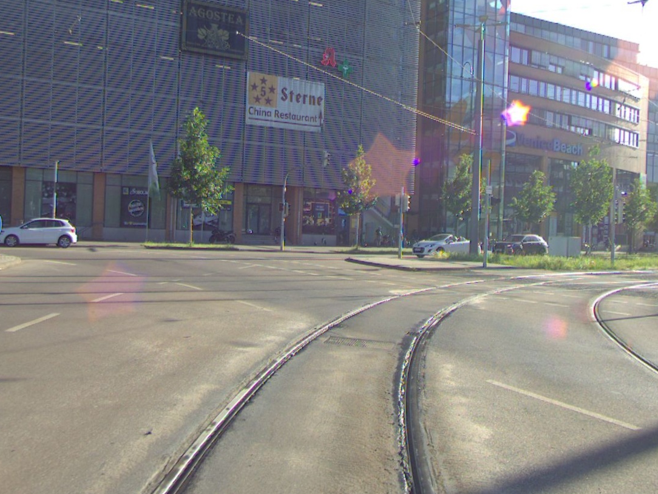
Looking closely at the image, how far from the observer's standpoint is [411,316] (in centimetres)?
993

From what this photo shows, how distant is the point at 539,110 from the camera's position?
70.7m

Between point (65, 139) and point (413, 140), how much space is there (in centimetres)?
3471

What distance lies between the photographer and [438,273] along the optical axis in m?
21.2

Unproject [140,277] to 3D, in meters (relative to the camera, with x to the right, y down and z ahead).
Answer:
(-4.13, 0.65, 12.84)

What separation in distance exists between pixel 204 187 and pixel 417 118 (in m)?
31.8

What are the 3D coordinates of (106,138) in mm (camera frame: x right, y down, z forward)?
(-15808, -7354, 40978)

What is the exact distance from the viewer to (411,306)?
11.1 metres

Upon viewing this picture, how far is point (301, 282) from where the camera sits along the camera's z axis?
47.7 ft

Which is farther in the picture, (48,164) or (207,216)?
(207,216)

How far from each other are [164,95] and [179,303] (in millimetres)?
36970

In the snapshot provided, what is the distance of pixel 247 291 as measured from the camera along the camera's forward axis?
38.8ft

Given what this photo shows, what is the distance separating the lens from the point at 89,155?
40579 millimetres

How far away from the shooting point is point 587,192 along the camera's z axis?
125ft

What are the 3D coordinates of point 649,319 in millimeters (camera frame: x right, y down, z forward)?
(5796, 1242, 11478)

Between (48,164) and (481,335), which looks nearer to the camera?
(481,335)

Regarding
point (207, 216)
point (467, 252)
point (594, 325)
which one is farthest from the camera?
point (207, 216)

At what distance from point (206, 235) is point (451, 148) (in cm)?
2856

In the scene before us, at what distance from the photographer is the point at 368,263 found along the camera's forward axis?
23.4 meters

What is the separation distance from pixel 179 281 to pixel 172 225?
99.6ft

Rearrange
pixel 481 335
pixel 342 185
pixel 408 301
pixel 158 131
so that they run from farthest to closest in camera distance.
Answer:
pixel 342 185 > pixel 158 131 > pixel 408 301 > pixel 481 335

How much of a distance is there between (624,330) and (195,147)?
29157mm

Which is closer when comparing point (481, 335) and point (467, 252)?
point (481, 335)
